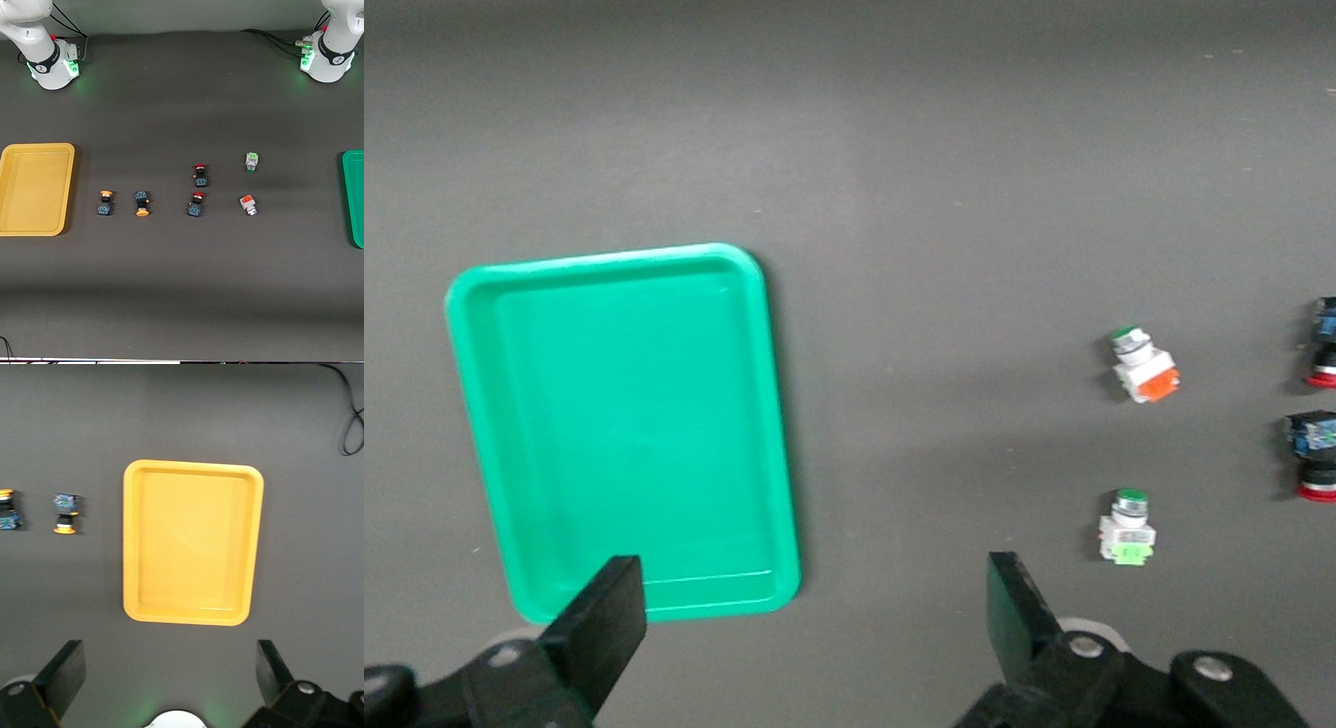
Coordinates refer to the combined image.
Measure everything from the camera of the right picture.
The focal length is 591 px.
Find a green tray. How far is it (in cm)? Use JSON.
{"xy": [620, 424], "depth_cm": 53.0}
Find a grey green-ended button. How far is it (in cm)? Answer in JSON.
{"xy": [1128, 528], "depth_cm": 52.0}
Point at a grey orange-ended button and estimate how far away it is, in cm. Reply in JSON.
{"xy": [1146, 369], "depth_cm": 49.3}
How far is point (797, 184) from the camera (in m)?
0.492
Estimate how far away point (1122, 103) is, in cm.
47.9
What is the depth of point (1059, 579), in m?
0.562
